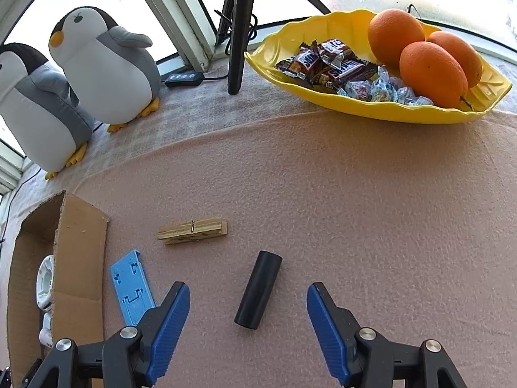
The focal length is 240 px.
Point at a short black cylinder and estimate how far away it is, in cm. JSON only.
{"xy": [266, 267], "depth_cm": 15.4}
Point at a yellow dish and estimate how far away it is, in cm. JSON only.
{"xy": [275, 45], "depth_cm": 20.8}
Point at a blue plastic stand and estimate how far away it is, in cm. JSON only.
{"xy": [132, 288], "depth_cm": 19.0}
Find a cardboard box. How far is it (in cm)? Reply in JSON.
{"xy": [65, 227], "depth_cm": 17.3}
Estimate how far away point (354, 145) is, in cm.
18.1
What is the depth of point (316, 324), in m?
0.098
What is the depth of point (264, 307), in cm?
15.0
